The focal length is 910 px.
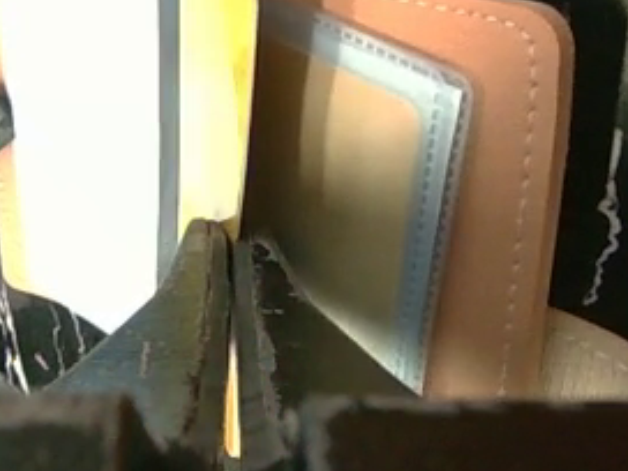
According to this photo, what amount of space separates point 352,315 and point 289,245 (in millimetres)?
15

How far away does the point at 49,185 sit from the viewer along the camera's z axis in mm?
204

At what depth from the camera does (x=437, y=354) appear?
0.13 m

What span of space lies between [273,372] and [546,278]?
0.04 metres

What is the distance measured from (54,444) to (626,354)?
0.10 metres

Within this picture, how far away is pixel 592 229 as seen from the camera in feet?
0.38

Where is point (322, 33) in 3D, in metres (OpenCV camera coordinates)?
(0.001, -0.029, 0.126)

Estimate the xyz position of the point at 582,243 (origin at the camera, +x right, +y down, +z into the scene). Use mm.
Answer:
(34, 1, 119)

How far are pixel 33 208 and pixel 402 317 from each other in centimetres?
11.3

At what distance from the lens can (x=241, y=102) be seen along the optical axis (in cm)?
13.0

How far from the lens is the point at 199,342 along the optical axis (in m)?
0.10

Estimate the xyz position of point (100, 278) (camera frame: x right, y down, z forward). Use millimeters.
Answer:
(-48, 9, 201)

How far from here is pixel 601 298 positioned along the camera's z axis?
0.392ft

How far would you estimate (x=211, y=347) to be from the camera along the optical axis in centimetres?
9.6

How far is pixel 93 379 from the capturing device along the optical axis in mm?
85

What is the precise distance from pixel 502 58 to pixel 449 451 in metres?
0.08

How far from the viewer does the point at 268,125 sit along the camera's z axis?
0.462 ft

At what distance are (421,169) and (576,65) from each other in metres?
0.02
